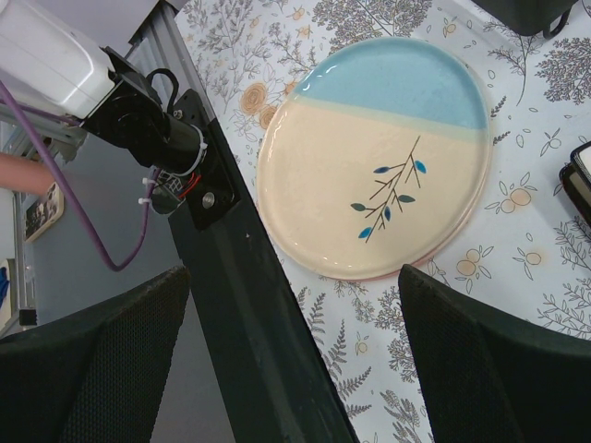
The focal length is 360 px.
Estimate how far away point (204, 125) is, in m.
0.456
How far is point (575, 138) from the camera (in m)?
0.236
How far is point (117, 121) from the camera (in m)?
0.344
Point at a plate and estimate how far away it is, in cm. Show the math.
Pixel: (374, 156)
Endpoints: (315, 271), (434, 46)
Apparent size = sqrt((434 - 315)^2 + (271 - 46)^2) = 255 px
Physical size ≈ 20.3 cm
Distance = focal length * physical size / apparent size = 360 * 20.3 / 255 = 28.7 cm
